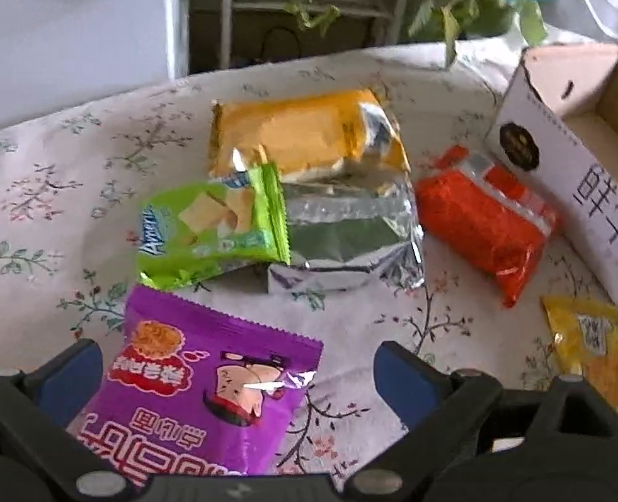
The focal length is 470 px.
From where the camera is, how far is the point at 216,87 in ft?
1.17

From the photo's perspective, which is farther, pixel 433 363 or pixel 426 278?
pixel 426 278

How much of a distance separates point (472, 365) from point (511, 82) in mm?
200

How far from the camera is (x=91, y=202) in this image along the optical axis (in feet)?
0.86

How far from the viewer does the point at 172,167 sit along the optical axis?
29.3 centimetres

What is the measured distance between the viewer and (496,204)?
0.27 m

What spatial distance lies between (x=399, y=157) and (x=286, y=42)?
615mm

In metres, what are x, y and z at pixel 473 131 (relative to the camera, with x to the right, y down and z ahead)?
(0.140, -0.097, 0.367)

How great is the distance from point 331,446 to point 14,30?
1.142ft

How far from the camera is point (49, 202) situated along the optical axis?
0.26m

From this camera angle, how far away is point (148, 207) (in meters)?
0.25

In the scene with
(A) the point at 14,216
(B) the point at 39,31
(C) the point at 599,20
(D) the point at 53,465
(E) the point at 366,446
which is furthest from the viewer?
(C) the point at 599,20

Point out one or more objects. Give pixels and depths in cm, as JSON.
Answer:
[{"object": "orange-yellow packet", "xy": [308, 132], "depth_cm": 27.1}, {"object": "purple packet", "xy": [207, 398], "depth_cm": 17.2}, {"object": "flower-patterned counter", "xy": [24, 195], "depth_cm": 26.0}, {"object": "green packet", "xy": [213, 227], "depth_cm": 23.1}, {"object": "silver packet", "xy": [346, 239], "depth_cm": 23.4}]

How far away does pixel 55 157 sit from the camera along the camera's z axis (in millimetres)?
287

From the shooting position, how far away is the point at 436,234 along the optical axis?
10.83 inches

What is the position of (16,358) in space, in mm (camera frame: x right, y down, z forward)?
(-142, 55, 194)

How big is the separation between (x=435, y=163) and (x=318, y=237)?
13.0 cm

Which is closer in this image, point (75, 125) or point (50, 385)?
point (50, 385)
